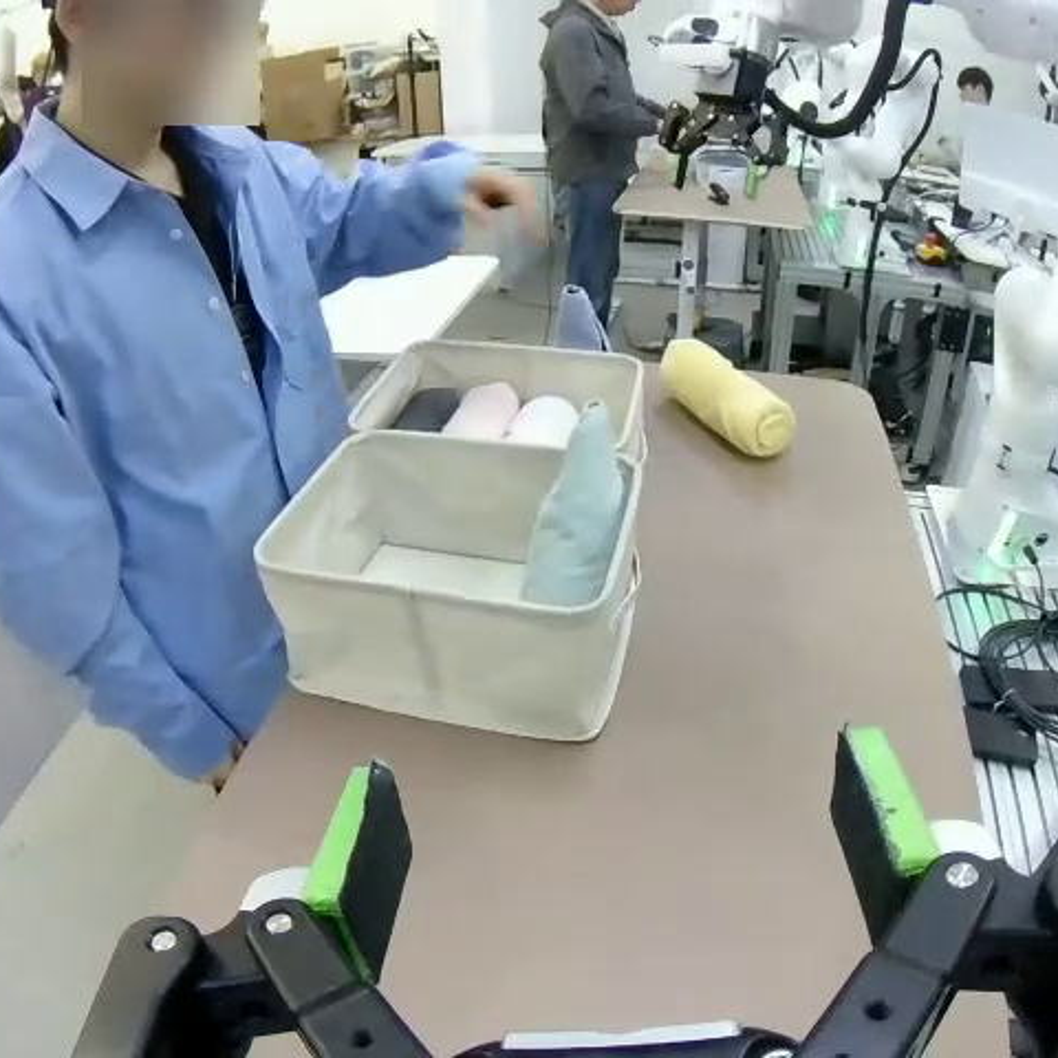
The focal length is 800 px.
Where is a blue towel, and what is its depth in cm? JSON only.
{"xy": [583, 512], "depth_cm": 63.8}
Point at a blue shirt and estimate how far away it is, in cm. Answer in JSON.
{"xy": [117, 446], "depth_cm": 58.6}
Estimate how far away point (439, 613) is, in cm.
57.0
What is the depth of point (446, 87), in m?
3.398
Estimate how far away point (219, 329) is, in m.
0.637
